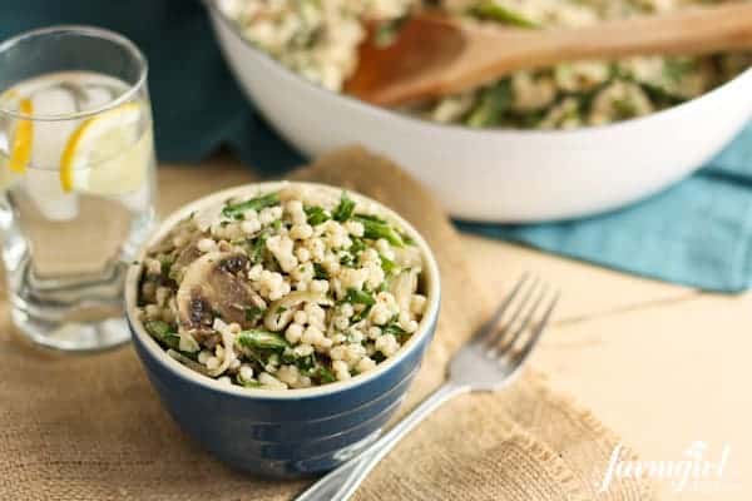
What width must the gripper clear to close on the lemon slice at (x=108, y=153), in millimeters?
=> 41 mm
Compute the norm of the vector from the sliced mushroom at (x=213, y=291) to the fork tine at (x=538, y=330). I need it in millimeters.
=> 160 mm
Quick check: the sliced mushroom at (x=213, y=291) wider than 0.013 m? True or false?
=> true
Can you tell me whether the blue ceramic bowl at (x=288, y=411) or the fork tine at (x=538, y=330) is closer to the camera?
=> the blue ceramic bowl
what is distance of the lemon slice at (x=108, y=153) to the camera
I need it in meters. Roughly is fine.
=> 0.59 m
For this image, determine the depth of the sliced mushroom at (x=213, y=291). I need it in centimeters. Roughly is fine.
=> 52 cm
